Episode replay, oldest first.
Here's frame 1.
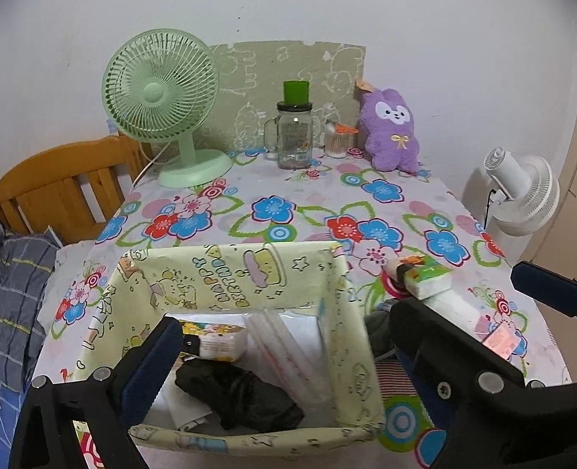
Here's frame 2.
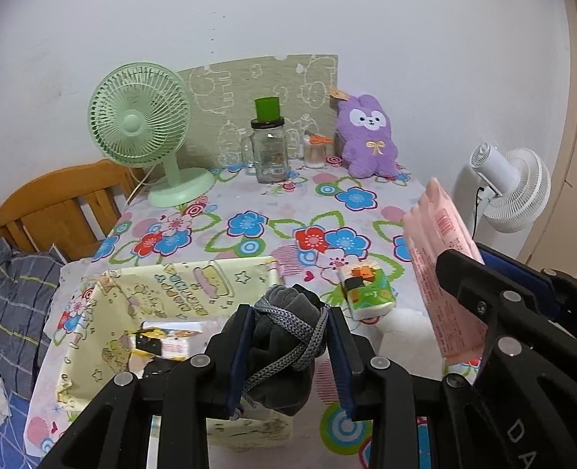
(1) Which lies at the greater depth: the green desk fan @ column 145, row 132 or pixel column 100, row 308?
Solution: the green desk fan @ column 145, row 132
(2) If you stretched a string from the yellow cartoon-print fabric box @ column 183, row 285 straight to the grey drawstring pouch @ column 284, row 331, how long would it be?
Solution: 17.6 centimeters
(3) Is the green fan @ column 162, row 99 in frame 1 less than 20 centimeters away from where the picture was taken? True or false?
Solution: false
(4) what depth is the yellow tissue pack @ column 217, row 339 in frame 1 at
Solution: 19.0 centimeters
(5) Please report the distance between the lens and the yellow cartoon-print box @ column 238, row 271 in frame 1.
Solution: 22.2 centimeters
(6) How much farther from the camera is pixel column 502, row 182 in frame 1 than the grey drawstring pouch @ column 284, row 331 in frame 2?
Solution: 46.1 centimeters
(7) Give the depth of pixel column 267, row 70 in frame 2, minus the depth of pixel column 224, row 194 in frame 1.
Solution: 7.3 centimeters
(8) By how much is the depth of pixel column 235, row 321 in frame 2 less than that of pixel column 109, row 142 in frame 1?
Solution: 44.6 centimeters
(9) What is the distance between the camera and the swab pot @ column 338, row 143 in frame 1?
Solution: 58.4 centimeters
